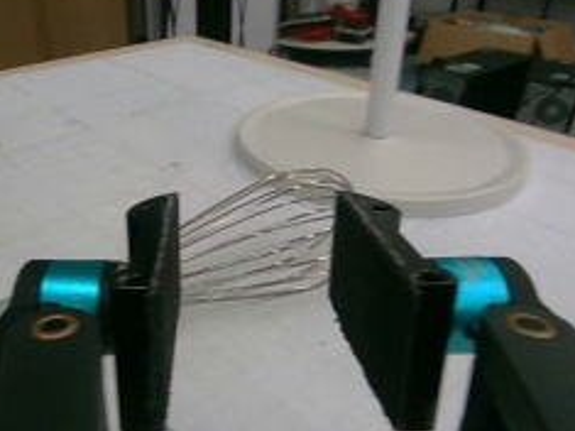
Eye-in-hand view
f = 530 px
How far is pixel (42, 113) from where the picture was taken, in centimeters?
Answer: 45.3 cm.
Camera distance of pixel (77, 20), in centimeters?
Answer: 194.9 cm.
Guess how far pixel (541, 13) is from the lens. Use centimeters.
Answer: 297.9 cm.
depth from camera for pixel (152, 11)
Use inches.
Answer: 84.6 in.
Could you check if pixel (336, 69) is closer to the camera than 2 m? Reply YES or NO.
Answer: NO.
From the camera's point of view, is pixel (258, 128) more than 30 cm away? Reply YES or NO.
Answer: YES.
